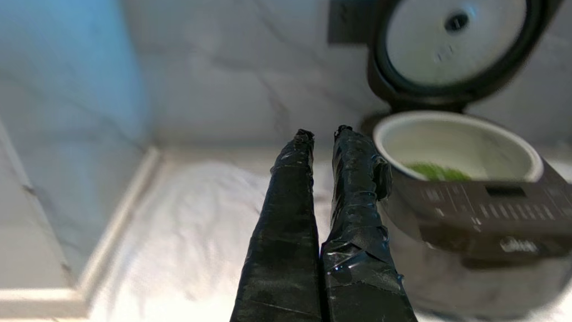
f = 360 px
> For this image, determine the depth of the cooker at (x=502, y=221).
about 402 mm
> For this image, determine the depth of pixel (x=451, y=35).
about 593 mm
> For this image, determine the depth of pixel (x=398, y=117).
about 665 mm
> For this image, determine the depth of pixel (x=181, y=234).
about 645 mm
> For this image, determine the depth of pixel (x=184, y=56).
about 752 mm
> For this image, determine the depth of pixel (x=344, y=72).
about 777 mm
